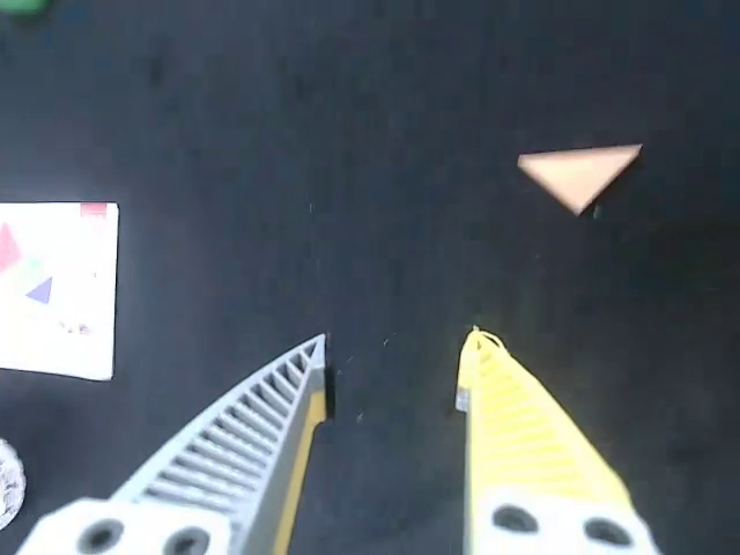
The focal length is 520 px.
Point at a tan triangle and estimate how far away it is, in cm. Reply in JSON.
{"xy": [578, 170], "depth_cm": 23.0}
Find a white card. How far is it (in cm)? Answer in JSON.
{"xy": [58, 290], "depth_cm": 31.4}
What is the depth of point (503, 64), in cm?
24.5
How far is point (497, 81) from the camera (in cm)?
24.6
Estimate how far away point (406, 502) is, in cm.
25.7
